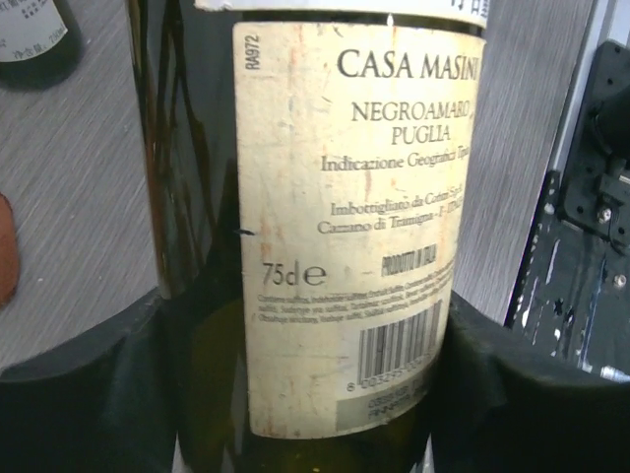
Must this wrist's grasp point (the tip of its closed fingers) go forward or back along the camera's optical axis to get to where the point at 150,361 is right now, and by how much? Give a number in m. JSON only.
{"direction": "back", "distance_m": 0.048}

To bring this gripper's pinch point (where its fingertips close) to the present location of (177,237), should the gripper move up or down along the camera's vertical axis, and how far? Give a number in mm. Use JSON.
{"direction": "up", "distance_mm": 18}

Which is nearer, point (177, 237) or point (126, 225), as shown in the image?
point (177, 237)

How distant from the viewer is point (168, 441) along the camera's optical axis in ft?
0.37

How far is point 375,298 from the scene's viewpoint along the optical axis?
0.08 m

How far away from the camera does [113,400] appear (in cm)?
8.3

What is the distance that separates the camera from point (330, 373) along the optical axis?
83 mm

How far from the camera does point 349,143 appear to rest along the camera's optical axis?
0.07m

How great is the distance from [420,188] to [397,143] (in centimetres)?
1.1

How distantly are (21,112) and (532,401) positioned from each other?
34.6 centimetres

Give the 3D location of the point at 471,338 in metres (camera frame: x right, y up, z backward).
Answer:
(0.034, -0.022, -0.092)

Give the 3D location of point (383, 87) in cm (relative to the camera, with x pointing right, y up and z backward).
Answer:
(1.1, 2.4, -7.0)

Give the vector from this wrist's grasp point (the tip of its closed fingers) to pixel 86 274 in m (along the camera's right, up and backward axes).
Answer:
(-0.144, -0.006, -0.122)

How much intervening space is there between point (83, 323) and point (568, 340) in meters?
0.35

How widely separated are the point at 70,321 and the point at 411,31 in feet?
0.89

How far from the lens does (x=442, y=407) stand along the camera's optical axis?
10.9cm

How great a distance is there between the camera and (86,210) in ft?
0.93

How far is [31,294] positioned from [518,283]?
0.34 metres

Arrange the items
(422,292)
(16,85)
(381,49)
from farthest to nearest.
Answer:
(16,85) → (422,292) → (381,49)

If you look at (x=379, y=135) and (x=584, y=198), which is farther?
(x=584, y=198)

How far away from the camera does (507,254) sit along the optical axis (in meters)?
0.34

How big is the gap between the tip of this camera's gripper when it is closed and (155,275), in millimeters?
166

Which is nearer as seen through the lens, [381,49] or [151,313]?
[381,49]

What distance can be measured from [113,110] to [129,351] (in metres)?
0.26

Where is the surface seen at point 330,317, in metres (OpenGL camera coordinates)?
(0.003, -0.015, -0.079)

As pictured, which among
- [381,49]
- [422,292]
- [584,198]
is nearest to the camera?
[381,49]

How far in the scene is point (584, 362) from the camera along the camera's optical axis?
319 mm
